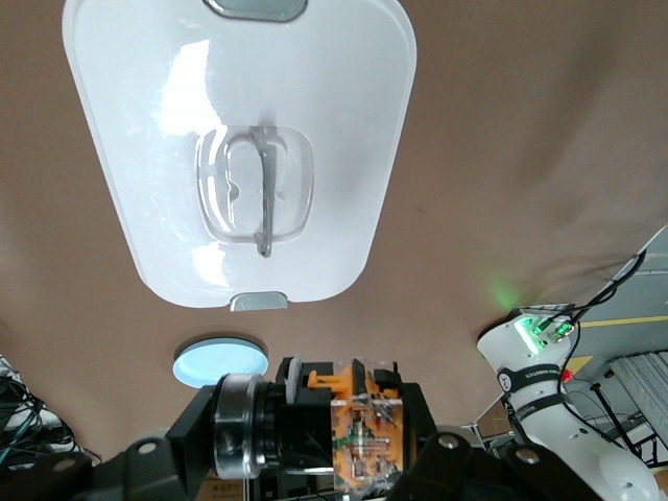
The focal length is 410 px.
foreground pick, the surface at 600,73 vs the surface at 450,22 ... surface at 450,22
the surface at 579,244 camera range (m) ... 0.754
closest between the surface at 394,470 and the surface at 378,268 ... surface at 394,470
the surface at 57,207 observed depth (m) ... 0.503
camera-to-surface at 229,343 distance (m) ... 0.766
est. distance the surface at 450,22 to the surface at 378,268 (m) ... 0.389
